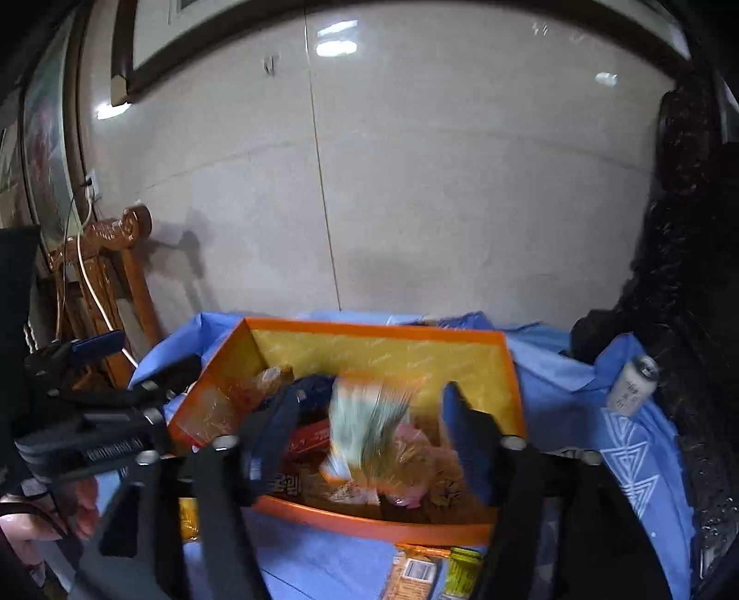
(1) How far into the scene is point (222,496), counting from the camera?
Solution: 5.0 cm.
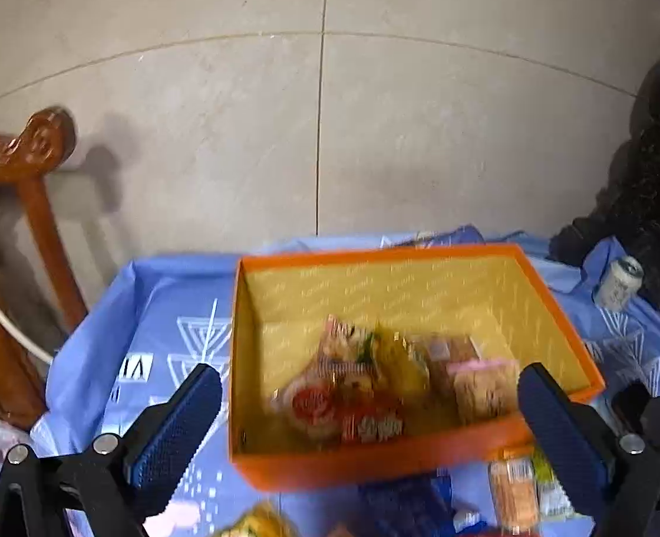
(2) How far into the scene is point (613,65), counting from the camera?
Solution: 35.0 cm.
